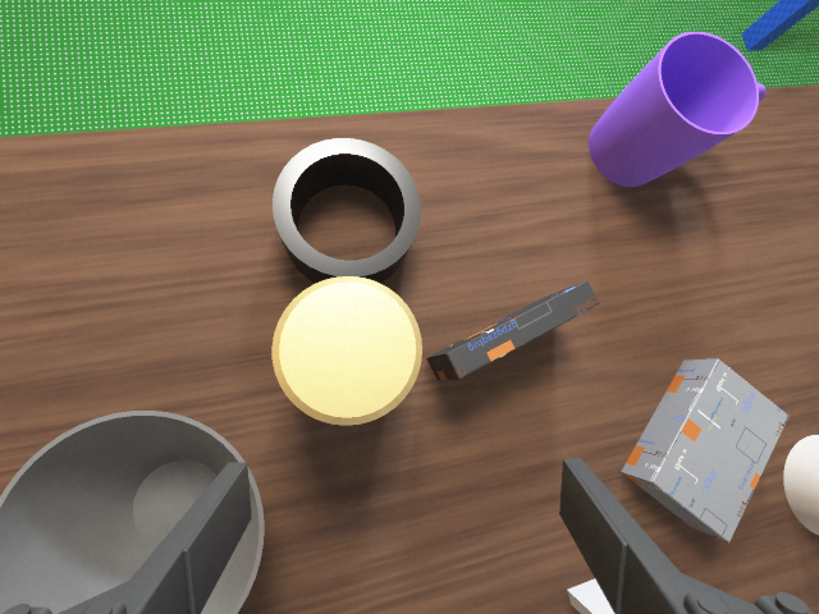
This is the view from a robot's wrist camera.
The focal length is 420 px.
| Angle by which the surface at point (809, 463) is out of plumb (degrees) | 4 |
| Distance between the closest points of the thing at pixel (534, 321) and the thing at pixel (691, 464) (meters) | 0.113 |
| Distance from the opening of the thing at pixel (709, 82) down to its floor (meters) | 0.082 |
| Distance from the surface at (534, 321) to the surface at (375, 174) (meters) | 0.154 |
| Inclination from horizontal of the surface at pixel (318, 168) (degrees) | 89 |
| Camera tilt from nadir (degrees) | 13 |
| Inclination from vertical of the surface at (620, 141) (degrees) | 3 |
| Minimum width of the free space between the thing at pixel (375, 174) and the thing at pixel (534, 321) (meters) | 0.067 |
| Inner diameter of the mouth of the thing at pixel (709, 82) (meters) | 0.077 |
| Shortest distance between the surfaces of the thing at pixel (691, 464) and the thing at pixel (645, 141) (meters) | 0.155 |
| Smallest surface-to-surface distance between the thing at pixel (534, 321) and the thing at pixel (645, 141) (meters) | 0.125 |
